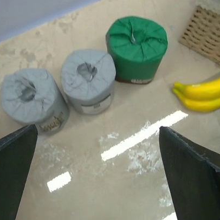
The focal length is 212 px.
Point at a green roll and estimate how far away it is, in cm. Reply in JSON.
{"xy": [136, 45], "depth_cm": 40.8}
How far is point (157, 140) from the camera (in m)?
0.45
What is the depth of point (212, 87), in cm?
42.6
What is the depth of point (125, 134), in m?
0.46
